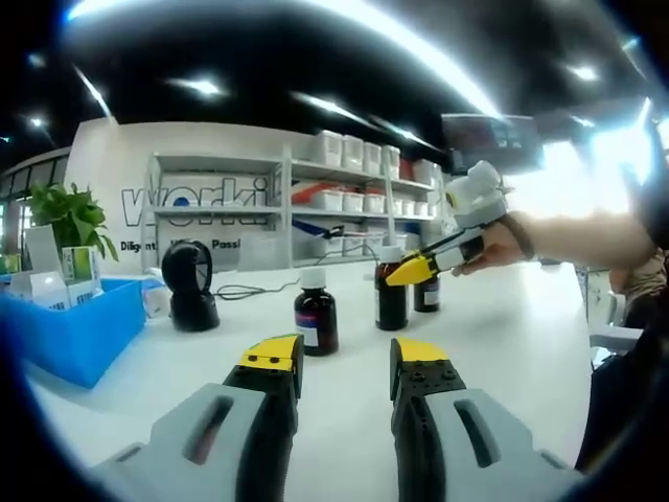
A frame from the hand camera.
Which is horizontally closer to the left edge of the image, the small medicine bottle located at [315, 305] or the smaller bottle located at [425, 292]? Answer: The small medicine bottle
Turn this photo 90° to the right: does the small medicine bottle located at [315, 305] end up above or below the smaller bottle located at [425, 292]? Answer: Above
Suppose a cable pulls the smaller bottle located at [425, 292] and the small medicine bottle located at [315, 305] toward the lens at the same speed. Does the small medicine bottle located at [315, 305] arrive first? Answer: Yes
